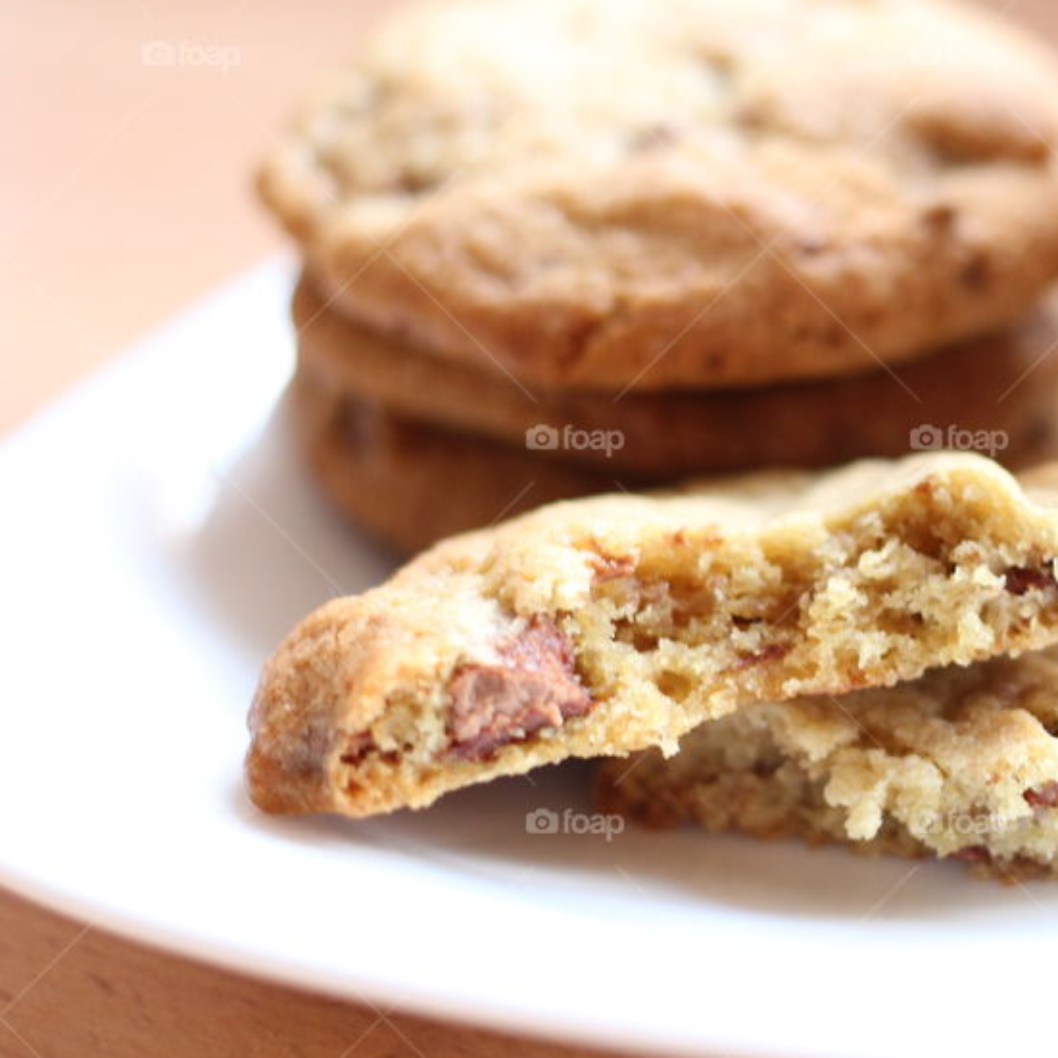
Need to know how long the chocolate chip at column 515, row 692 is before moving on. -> about 0.011 meters
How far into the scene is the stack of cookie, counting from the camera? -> about 0.276 meters
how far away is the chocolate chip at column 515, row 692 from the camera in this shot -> about 0.227 meters
